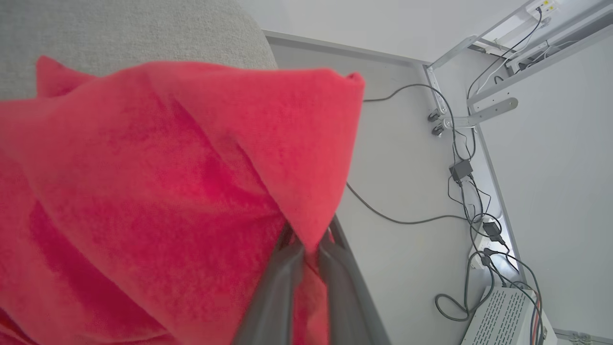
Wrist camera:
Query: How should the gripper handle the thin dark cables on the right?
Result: Avoid snagging or pulling on them, since they could come loose.
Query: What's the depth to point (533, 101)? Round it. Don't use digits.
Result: eighty centimetres
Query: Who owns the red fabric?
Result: The photo can't show that.
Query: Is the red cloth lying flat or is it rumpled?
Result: It is rumpled, with loose folds and creases.
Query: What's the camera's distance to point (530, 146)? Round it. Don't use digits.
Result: eighty-three centimetres
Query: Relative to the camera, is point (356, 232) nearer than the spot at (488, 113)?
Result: yep
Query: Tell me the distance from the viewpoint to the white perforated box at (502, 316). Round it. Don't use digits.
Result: seventy-six centimetres
